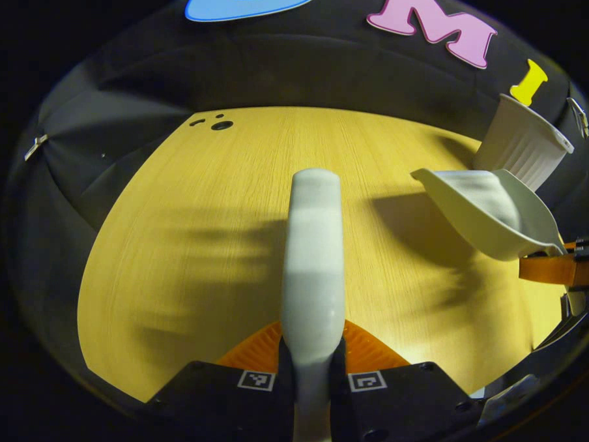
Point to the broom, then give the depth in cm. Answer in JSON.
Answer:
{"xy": [313, 249], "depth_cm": 11.8}

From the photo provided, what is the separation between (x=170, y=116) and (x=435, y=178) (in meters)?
0.681

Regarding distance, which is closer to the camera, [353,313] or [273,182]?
[353,313]

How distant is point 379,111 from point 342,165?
0.338 meters

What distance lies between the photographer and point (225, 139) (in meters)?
0.389

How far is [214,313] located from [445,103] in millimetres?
753

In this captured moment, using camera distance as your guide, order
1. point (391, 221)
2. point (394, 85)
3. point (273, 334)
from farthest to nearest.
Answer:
point (394, 85) → point (391, 221) → point (273, 334)

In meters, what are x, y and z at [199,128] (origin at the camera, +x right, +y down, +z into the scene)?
(-0.244, -0.265, 0.439)

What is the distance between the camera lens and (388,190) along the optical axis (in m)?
0.295

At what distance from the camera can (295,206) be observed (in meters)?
0.134

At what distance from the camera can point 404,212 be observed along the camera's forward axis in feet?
0.876

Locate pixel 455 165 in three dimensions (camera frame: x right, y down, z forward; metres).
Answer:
(0.367, -0.151, 0.358)

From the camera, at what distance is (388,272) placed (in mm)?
212

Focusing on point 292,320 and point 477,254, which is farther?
point 477,254

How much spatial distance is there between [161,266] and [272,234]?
0.485ft

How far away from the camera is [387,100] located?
0.444 meters

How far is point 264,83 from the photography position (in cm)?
42.5

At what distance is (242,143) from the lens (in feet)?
1.228
